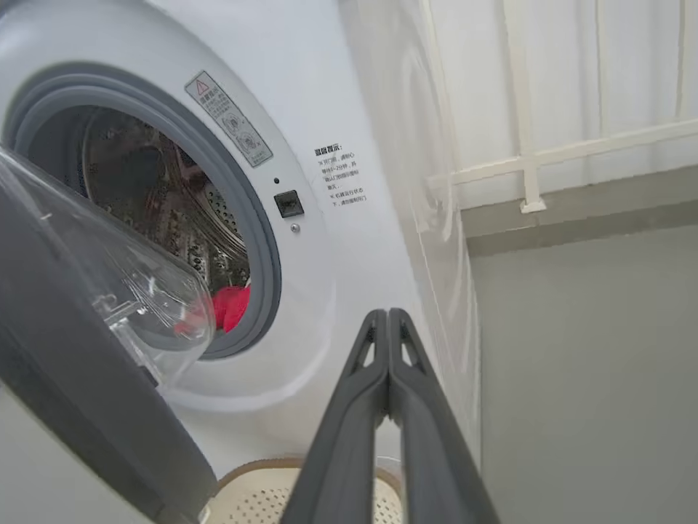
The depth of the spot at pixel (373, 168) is 280 millimeters.
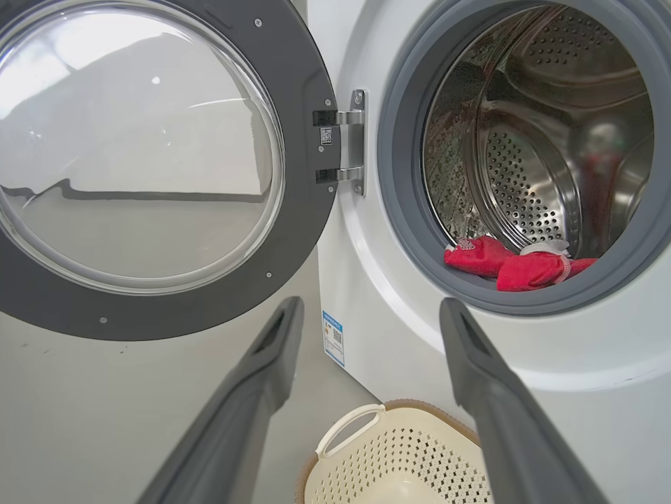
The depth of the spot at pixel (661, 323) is 263 millimeters.
